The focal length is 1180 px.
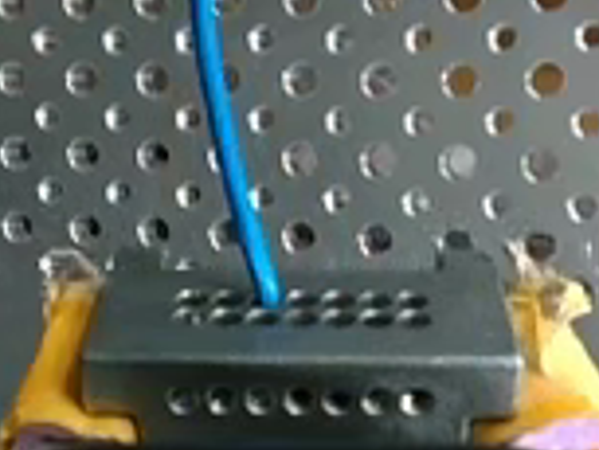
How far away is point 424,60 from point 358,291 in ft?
0.619

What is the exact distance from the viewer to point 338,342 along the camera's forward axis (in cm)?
11.5

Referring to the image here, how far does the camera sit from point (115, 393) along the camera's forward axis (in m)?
0.115

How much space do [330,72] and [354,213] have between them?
3.8 cm

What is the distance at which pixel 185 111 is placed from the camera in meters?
0.324

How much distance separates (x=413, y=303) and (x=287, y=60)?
0.198m

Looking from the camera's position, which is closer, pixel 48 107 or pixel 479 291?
pixel 479 291

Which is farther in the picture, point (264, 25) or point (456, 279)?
point (264, 25)

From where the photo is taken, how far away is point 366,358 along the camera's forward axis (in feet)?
0.369

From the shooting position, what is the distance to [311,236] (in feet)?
1.057

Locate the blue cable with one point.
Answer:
(209,21)

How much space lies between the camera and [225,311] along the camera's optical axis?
122 mm

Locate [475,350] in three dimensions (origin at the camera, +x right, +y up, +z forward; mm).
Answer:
(17, -12, 114)

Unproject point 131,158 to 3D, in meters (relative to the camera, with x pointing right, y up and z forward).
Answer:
(-0.047, 0.018, 0.329)

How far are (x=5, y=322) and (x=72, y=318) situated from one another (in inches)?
9.03

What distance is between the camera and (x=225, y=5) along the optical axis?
320 millimetres

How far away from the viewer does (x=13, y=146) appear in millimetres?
341
